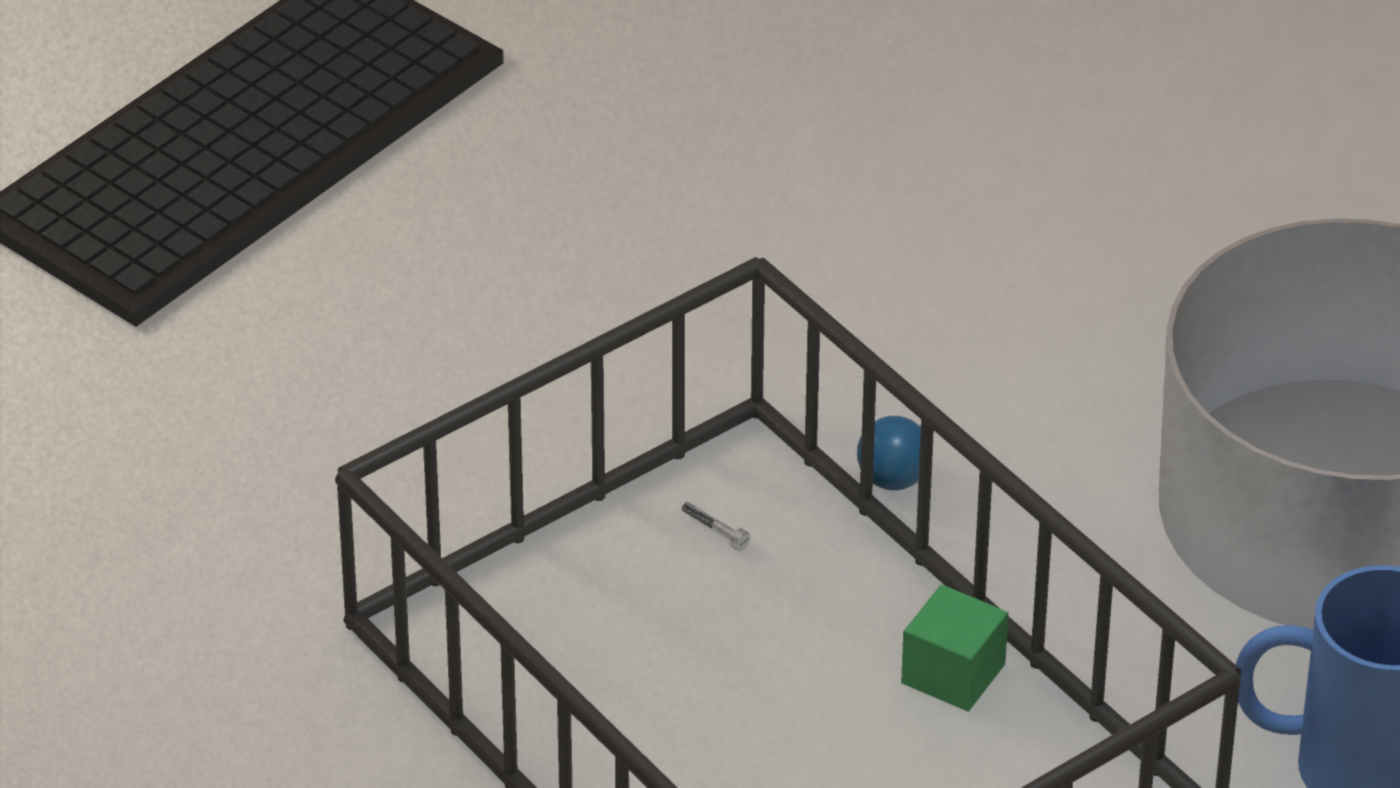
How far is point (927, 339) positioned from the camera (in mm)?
2923

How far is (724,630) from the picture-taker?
2.759m

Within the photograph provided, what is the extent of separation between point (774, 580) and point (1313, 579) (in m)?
0.281

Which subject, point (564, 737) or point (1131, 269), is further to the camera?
point (1131, 269)

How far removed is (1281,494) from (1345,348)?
0.201 metres

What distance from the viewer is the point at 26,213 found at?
9.751 ft

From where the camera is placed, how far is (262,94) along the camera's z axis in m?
3.048

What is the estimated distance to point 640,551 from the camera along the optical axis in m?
2.802

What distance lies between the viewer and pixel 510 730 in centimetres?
264.7

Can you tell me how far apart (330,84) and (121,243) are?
0.577ft

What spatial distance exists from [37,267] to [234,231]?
4.38 inches

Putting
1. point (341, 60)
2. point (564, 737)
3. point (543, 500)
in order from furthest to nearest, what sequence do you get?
point (341, 60) → point (543, 500) → point (564, 737)

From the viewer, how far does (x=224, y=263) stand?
116.70 inches

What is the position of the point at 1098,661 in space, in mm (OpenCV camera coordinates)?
(201, 135, 2683)

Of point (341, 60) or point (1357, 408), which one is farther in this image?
point (341, 60)

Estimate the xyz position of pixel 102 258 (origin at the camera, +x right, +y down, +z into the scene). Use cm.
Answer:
(-33.0, -7.5, 294.5)

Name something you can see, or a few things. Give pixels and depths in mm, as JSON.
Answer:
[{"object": "keyboard", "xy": [235, 145], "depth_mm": 3015}, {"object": "bolt", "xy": [721, 528], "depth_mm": 2803}]

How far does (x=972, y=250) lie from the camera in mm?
2977
